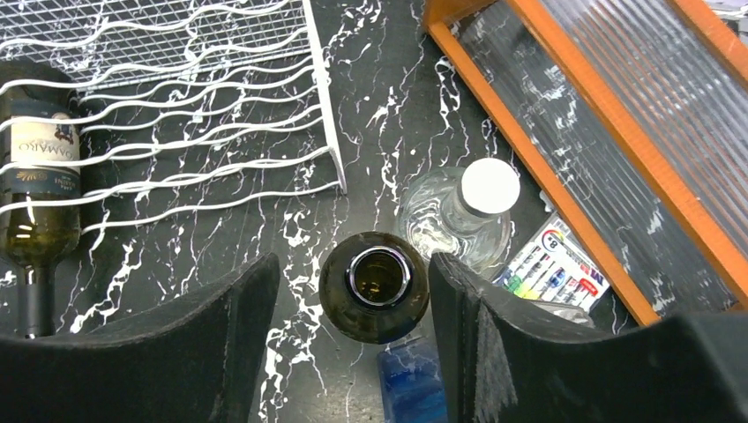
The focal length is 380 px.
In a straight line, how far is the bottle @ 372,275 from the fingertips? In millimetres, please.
76 millimetres
